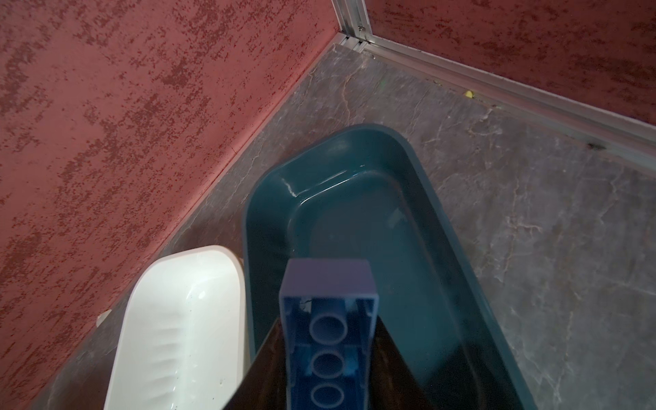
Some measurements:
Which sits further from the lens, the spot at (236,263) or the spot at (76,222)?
The spot at (76,222).
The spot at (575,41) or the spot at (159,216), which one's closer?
The spot at (575,41).
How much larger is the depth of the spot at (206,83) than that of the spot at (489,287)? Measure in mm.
122 millimetres.
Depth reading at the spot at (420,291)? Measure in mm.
197 millimetres.
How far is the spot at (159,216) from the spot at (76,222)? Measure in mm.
89 millimetres.
